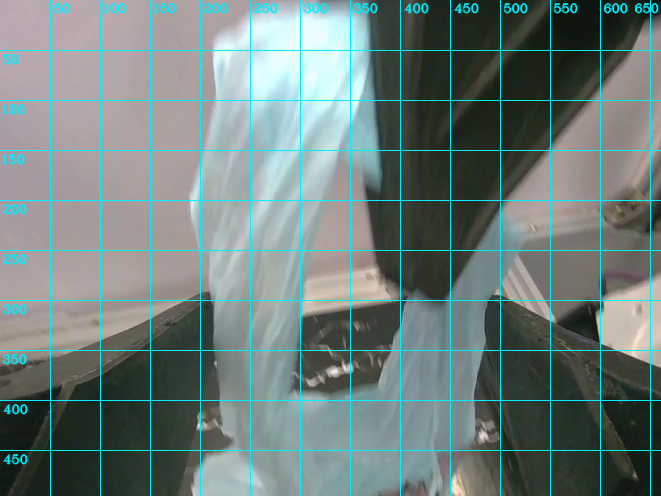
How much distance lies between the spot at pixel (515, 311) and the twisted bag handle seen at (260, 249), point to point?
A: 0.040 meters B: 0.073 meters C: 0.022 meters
B
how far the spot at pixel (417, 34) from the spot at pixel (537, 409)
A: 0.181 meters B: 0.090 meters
B
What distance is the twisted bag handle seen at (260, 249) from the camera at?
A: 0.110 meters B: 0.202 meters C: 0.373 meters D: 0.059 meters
A
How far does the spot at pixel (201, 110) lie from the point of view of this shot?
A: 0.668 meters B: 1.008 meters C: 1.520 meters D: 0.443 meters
D
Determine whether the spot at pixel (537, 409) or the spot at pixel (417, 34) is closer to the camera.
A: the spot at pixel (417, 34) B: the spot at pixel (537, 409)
A
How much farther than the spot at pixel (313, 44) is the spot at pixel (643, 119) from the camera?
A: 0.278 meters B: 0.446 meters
B
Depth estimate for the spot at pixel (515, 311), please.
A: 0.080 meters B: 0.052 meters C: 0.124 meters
C
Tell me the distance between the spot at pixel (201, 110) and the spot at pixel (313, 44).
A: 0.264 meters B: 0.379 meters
B
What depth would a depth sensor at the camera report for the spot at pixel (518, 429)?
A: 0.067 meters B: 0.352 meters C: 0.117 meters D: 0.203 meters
C
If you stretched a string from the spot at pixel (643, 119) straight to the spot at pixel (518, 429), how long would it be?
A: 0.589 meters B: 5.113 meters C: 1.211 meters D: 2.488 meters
A
